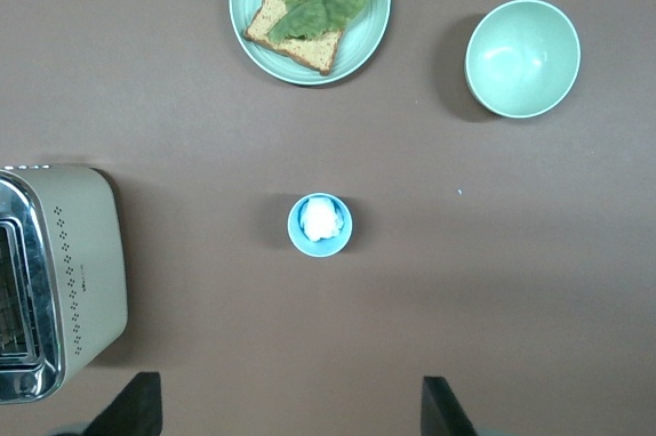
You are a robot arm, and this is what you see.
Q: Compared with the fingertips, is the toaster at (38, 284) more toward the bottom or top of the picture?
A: top
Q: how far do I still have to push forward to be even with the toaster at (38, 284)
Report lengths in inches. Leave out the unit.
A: 11.1
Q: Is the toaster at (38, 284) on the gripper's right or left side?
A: left
